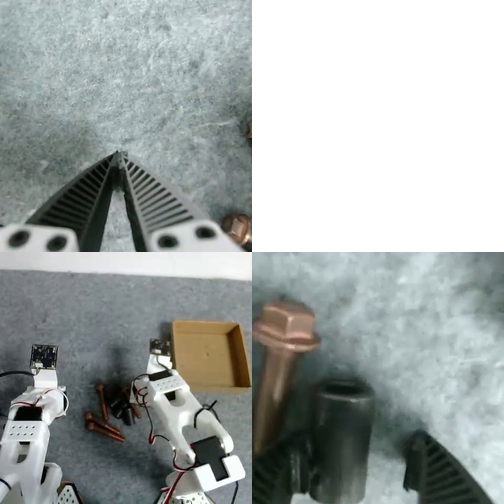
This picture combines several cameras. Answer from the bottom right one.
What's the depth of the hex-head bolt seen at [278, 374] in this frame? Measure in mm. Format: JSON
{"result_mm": 106}
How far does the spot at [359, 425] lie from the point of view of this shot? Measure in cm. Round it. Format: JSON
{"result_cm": 11}
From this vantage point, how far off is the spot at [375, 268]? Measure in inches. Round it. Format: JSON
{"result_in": 4}
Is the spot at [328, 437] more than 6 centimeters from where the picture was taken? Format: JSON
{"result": true}
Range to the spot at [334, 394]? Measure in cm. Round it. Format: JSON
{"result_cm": 10}
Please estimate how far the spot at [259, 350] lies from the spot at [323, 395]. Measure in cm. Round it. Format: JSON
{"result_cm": 3}
